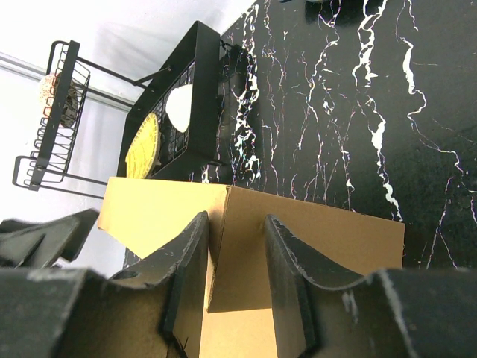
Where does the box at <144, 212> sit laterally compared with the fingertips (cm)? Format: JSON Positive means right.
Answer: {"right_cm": -7}
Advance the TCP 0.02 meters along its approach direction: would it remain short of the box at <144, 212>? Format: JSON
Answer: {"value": true}
